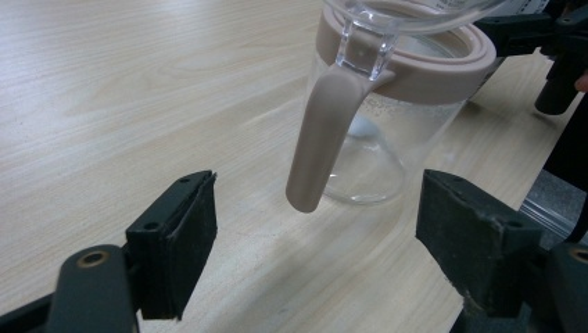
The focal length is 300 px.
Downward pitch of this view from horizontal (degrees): 47
